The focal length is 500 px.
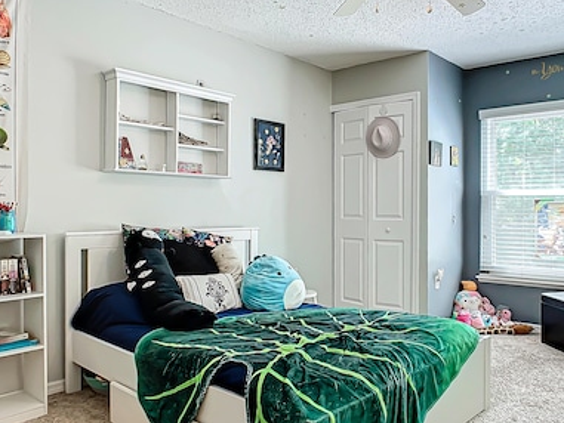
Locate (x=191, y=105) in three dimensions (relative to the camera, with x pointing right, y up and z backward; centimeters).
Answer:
(-71, 84, -409)

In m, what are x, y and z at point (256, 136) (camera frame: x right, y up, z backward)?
(-0.21, 0.67, -4.55)

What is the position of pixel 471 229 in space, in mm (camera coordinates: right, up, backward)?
(2026, -196, -5122)

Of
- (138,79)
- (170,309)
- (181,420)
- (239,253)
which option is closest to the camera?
(181,420)

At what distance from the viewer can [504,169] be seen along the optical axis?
4901 mm

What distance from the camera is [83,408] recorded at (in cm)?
302

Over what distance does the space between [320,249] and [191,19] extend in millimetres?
2462

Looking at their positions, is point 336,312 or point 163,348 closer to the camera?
point 163,348

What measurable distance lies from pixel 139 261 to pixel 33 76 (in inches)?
51.5

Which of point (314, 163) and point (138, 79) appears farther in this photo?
point (314, 163)

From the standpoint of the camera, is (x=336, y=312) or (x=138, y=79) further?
(x=138, y=79)

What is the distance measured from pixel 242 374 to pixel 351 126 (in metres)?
3.56

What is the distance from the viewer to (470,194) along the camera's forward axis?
5146mm

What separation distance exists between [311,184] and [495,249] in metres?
2.01

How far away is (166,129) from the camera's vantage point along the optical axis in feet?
12.5

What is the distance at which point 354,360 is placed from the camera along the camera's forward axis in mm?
2064

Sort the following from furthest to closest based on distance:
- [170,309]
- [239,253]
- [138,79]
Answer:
[239,253], [138,79], [170,309]

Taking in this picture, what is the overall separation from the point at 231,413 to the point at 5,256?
185cm

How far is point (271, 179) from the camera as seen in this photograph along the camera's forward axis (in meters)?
4.70

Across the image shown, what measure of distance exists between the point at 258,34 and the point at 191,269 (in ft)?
6.92

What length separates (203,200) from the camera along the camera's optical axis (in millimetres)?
4163

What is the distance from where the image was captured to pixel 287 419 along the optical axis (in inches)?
66.8

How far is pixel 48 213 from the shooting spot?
330 cm
